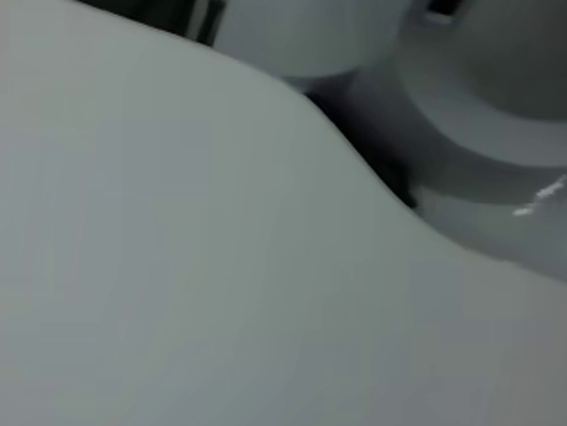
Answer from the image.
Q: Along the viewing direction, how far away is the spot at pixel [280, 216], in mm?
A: 232
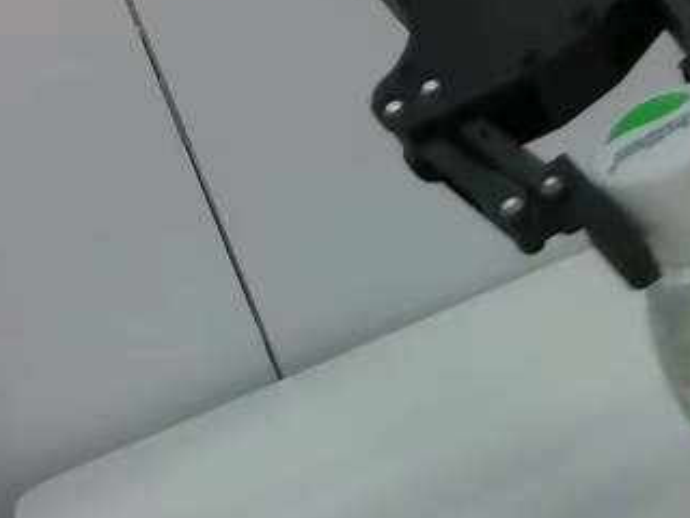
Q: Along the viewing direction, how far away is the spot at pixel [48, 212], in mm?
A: 842
